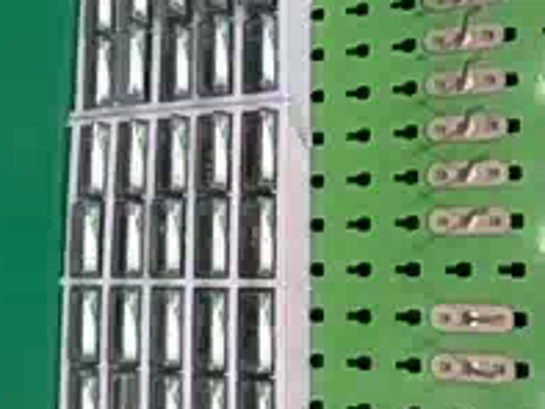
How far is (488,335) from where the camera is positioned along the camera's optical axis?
2.043 feet

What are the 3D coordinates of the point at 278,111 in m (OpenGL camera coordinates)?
(0.003, 0.083, -0.550)

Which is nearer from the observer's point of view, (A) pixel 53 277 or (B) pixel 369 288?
(A) pixel 53 277

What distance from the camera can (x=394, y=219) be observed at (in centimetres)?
66.3

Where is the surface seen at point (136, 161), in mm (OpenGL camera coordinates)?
(-131, 41, -565)

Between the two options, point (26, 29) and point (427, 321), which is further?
point (427, 321)

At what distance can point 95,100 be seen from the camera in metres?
0.592

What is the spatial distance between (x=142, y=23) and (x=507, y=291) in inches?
17.68

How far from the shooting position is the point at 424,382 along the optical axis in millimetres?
625

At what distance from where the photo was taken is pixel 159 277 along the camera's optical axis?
542mm

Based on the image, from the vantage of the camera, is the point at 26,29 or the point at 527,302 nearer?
the point at 26,29

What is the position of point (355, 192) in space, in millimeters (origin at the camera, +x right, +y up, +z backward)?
(88, 13, -676)

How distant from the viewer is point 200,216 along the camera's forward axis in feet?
1.786

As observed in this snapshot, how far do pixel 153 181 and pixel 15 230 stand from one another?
134mm

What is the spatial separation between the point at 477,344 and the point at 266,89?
1.083 feet

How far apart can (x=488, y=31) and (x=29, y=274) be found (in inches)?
21.06

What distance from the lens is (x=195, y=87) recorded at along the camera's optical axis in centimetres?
56.7

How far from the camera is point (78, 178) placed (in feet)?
1.886

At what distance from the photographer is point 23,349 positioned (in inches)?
19.72

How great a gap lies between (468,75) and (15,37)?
46.3cm

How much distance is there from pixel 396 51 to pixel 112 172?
1.142 ft
